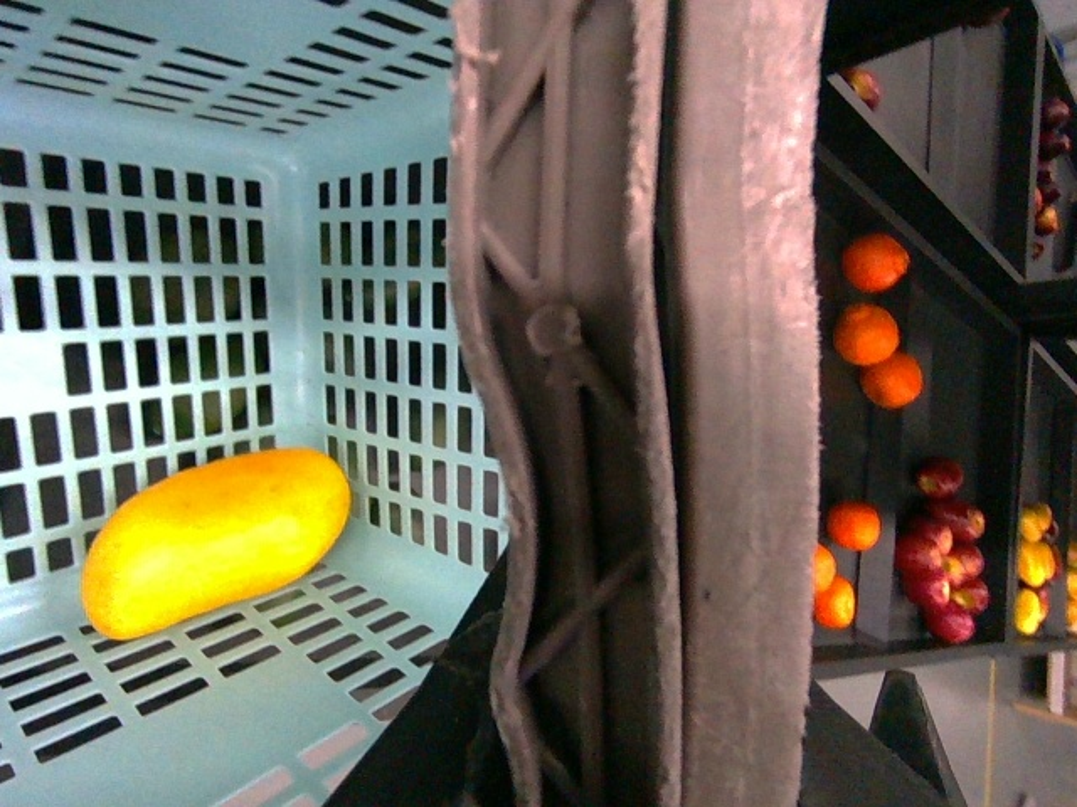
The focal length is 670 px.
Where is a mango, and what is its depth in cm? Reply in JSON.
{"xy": [233, 528], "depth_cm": 27.4}
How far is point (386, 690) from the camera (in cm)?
25.3
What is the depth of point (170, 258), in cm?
28.4
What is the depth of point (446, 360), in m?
0.288
